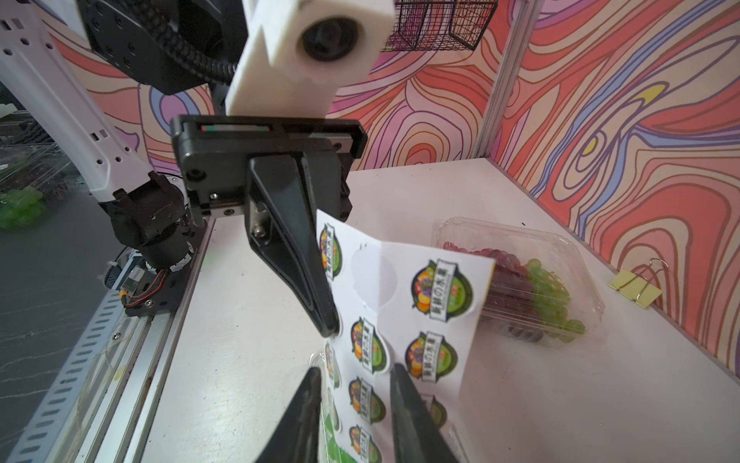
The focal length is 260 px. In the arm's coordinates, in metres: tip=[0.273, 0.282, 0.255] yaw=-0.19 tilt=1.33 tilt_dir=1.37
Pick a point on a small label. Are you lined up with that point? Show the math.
Small label: at (433, 344)
Spot straight below the gripper: (357, 392)
Gap right in the image ≈ 0.022 m
Gap up in the image ≈ 0.001 m
Image right, in the arm's axes = (cos(yaw), sin(yaw)) = (cos(-0.19), sin(-0.19)) = (0.982, -0.189)
Image up, in the arm's axes = (-sin(yaw), cos(yaw)) = (0.189, 0.982)
Move = gap right × image right + gap up × image up = 0.022 × (0.982, -0.189) + 0.001 × (0.189, 0.982) = (0.022, -0.003) m
Goal = tip + move = (0.273, 0.282) + (0.022, -0.003) = (0.295, 0.279) m
Length of the move = √(0.022² + (-0.003)²) = 0.022 m
Lined up (within 0.02 m)? 0.022 ≥ 0.02, so no
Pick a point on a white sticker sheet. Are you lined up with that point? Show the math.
White sticker sheet: at (409, 293)
Spot straight below the gripper: (357, 392)
Gap right in the image ≈ 0.013 m
Gap up in the image ≈ 0.010 m
Image right, in the arm's axes = (cos(yaw), sin(yaw)) = (cos(-0.19), sin(-0.19)) = (0.982, -0.189)
Image up, in the arm's axes = (-sin(yaw), cos(yaw)) = (0.189, 0.982)
Move = gap right × image right + gap up × image up = 0.013 × (0.982, -0.189) + 0.010 × (0.189, 0.982) = (0.015, 0.007) m
Goal = tip + move = (0.273, 0.282) + (0.015, 0.007) = (0.288, 0.289) m
Length of the move = √(0.015² + 0.007²) = 0.017 m
Lined up (within 0.02 m)? 0.017 < 0.02, so yes
